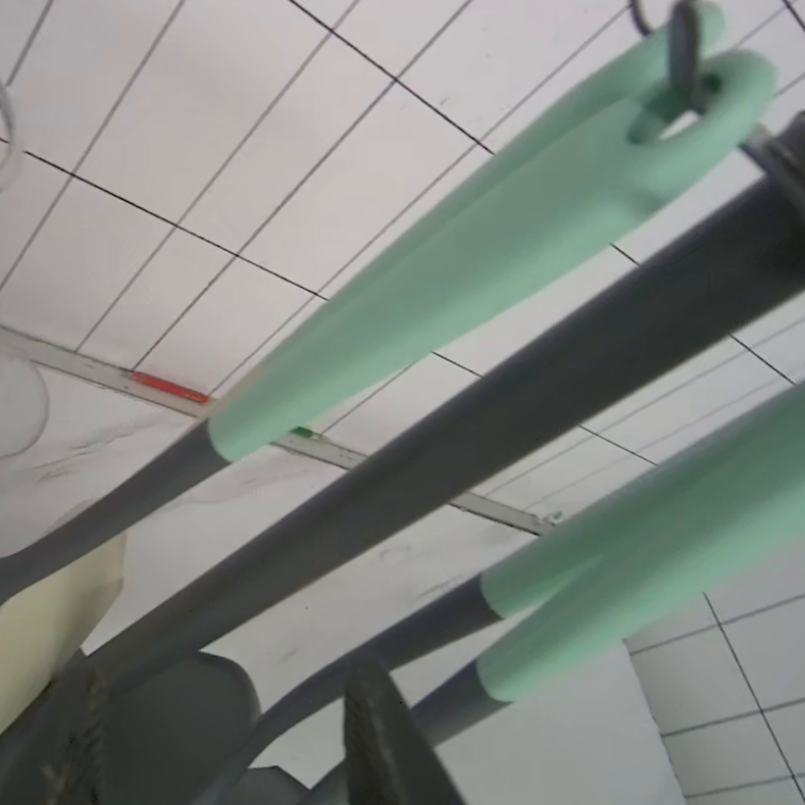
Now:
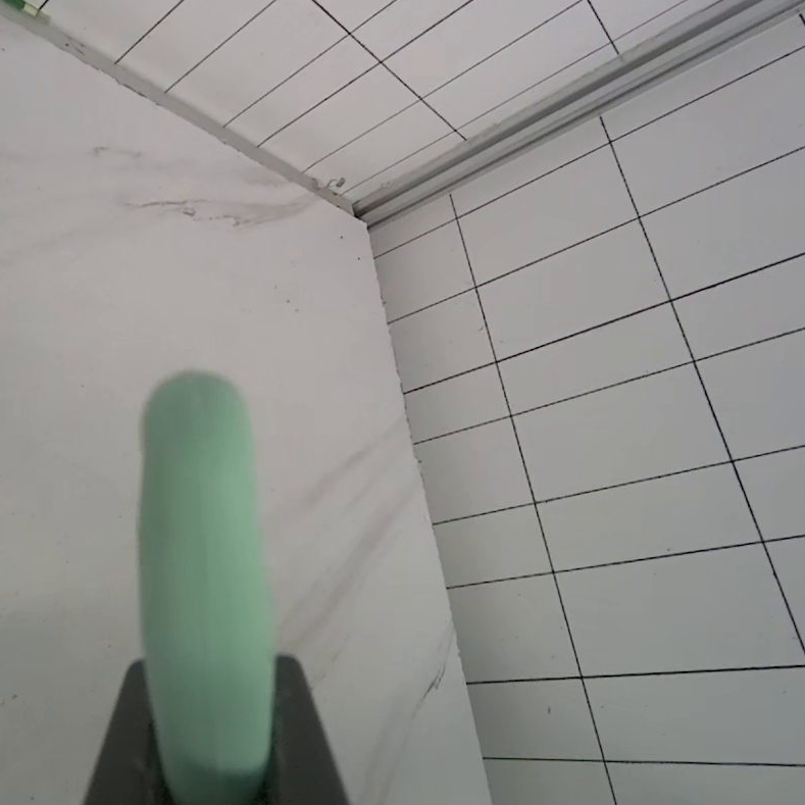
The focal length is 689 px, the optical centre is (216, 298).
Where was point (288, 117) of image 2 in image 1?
[514, 475]
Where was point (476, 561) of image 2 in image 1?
out of view
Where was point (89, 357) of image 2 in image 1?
hidden
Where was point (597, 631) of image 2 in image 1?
out of view
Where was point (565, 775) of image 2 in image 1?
out of view
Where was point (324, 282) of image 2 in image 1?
hidden
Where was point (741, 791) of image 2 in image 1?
out of view
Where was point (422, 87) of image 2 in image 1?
[638, 447]
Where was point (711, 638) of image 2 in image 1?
out of view
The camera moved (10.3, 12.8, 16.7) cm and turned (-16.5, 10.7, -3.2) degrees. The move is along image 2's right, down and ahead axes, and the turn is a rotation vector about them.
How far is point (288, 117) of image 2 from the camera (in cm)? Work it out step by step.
In image 1: (514, 475)
Lens distortion: small, but non-square pixels can throw off triangulation
Depth by eye ≈ 65.6 cm
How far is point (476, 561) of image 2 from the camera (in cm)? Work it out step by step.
In image 1: out of view, so can't triangulate
Depth by eye ≈ 66.3 cm
